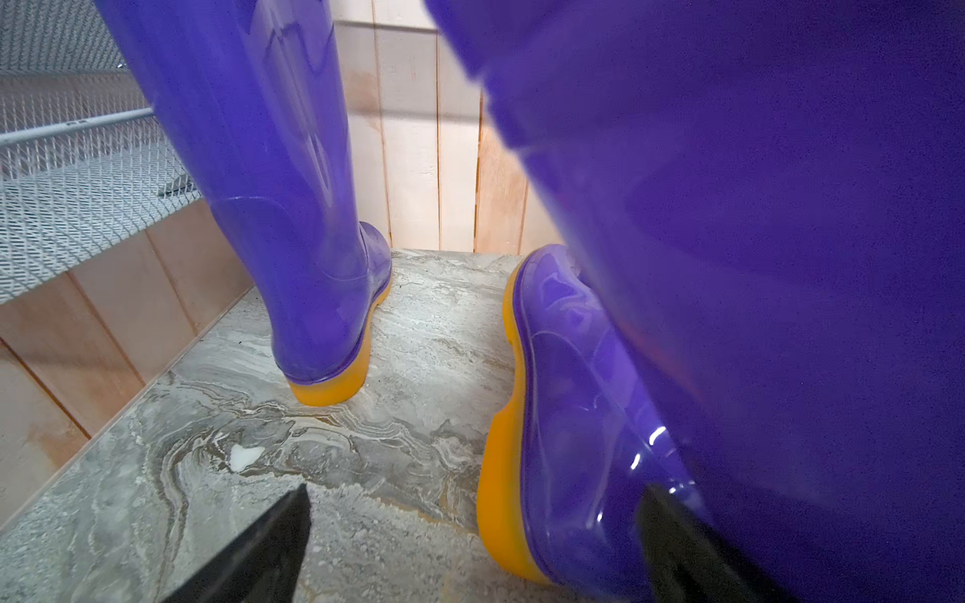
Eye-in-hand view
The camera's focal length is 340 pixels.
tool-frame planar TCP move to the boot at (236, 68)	left by 93 mm, up by 107 mm
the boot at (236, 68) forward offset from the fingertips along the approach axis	95 mm
